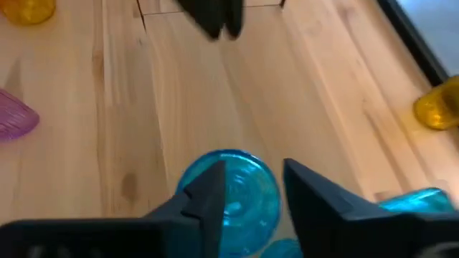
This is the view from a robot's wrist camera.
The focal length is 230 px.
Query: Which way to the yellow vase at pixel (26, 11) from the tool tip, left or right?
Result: left
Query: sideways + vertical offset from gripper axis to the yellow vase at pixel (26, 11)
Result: left by 30.5 cm; up by 9.6 cm
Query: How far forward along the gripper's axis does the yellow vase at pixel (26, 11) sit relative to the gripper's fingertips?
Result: 26.9 cm
